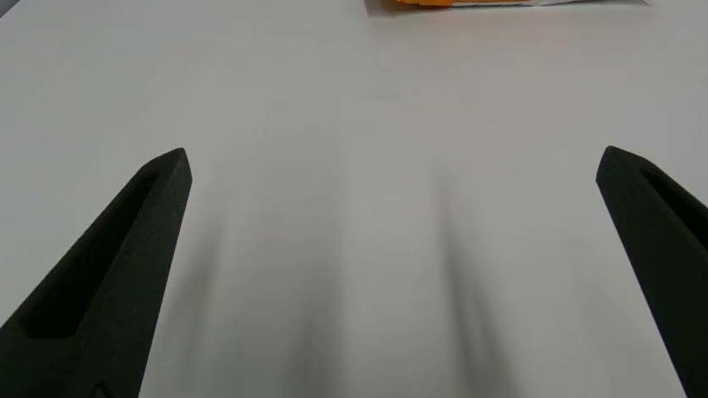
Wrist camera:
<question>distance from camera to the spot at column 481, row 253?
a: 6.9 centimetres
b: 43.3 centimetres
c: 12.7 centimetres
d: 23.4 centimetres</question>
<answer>d: 23.4 centimetres</answer>
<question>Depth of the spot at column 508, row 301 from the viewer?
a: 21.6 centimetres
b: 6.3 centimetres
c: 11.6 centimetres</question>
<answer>a: 21.6 centimetres</answer>
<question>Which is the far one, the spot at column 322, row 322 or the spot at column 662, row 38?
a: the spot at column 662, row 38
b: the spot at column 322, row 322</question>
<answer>a: the spot at column 662, row 38</answer>
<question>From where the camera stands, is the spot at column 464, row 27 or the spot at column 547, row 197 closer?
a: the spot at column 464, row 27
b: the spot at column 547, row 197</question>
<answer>b: the spot at column 547, row 197</answer>
